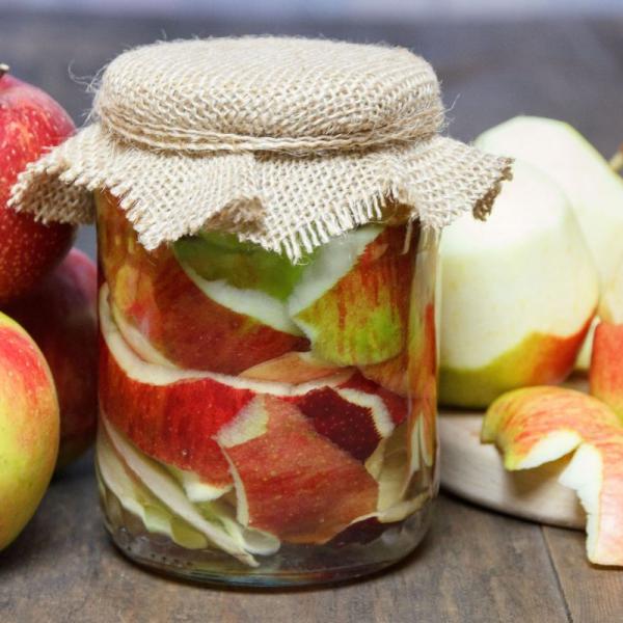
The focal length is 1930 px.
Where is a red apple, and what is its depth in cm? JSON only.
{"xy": [66, 345], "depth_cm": 55.7}
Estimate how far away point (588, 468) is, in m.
0.515
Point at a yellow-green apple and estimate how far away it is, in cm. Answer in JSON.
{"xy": [514, 294], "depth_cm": 56.1}
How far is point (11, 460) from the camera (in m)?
0.489
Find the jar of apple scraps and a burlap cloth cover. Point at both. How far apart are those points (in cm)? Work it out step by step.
Jar of apple scraps: at (266, 299), depth: about 47.4 cm
Burlap cloth cover: at (265, 145), depth: about 46.2 cm
Offset in the image plane: about 3.7 cm
Depth offset = 47.4 - 46.2 = 1.2 cm
Straight-line distance = sqrt(offset in the image plane^2 + depth offset^2) = sqrt(3.7^2 + 1.2^2) = 3.9 cm
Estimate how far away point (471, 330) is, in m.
0.564
